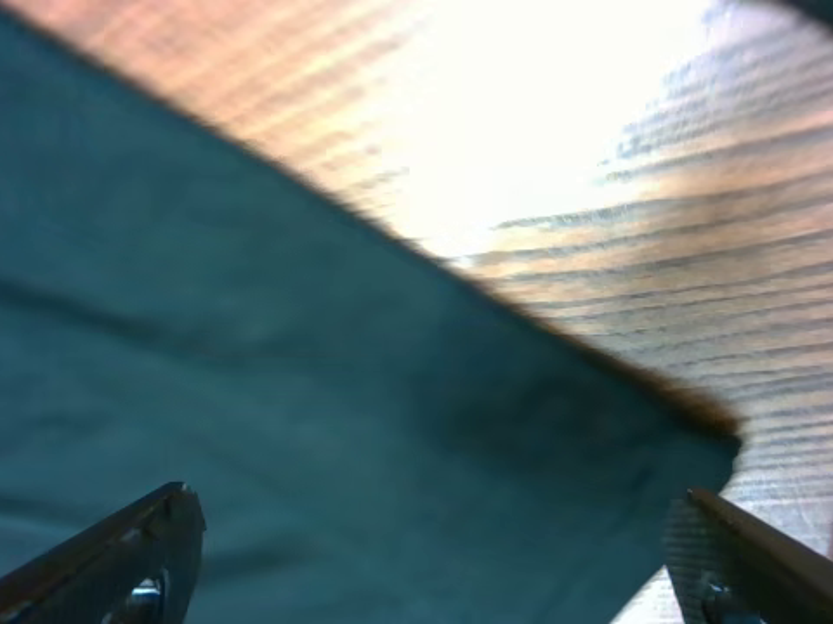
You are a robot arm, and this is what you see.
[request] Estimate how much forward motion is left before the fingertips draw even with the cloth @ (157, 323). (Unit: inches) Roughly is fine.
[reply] 6
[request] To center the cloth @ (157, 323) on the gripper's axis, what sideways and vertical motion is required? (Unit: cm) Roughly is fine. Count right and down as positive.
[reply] -12, 3
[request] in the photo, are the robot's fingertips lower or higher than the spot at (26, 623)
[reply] higher
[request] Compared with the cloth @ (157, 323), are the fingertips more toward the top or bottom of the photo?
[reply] bottom
